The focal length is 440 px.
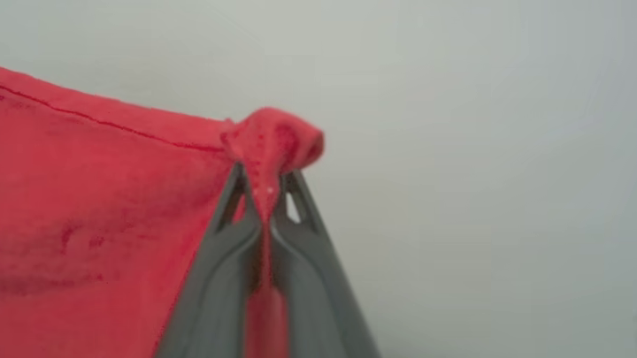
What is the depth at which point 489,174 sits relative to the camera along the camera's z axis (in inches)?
18.02

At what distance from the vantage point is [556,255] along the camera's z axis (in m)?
0.48

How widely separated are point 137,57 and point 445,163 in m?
0.38

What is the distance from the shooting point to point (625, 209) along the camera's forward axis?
43.6 cm

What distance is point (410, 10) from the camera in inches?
15.83

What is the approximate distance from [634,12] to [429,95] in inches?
6.66

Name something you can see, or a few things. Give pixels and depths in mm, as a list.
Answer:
- pale wall [495,49]: 399 mm

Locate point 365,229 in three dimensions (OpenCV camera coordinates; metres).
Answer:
(0.054, 0.058, 0.532)

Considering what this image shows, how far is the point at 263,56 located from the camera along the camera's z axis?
0.46 metres

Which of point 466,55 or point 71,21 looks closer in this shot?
point 466,55

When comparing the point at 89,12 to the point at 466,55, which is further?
the point at 89,12

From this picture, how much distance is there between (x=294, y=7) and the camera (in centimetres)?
42.9

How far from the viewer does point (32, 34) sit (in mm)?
543

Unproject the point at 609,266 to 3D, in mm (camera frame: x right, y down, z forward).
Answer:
(285, 85, 467)

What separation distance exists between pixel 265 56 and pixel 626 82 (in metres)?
0.33

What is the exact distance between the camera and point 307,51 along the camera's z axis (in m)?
0.45

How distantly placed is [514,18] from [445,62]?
0.217 feet

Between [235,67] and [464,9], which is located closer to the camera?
[464,9]
